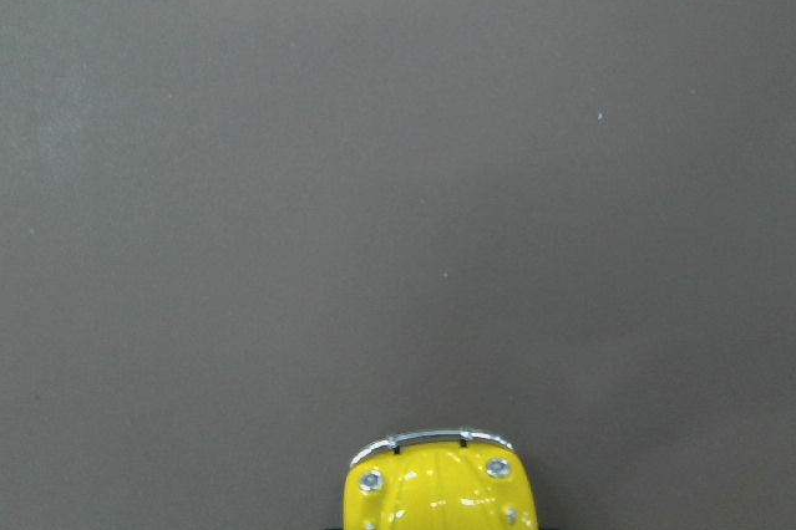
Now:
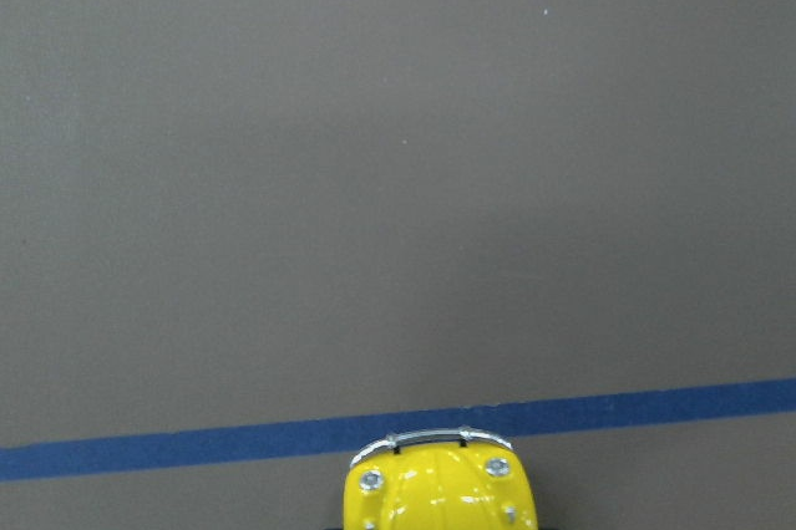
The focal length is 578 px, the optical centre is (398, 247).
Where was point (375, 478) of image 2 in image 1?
moved
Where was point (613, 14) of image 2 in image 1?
[675, 115]
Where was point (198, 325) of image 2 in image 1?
[228, 485]
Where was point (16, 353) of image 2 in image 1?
[36, 519]
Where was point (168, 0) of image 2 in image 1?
[183, 109]
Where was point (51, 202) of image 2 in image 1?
[65, 347]
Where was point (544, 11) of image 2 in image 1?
[599, 113]
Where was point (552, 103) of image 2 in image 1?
[608, 223]
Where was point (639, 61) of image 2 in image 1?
[704, 170]
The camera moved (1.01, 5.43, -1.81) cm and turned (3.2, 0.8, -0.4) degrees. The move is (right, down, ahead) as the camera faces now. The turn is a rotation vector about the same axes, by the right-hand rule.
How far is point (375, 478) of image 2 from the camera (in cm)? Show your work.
Same point in image 1: it moved, so can't triangulate
Depth by eye: about 13.9 cm
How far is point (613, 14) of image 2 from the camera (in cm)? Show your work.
Same point in image 1: (675, 115)
Lens distortion: small
Corrected for the turn = (675, 115) rotated by (-3.2, -0.8, 0.4) degrees = (663, 151)
Parallax in y = 151 - 14 = 137 px
Pixels from centre = 151 - 247 = -96 px
Depth = (focal length * move down - pixels from centre * move ahead) / parallax = (578 * 5.43 - (-96) * (-1.81)) / 137 = (3138.54 - 173.76) / 137 = 2964.78 / 137 = 21.6 cm
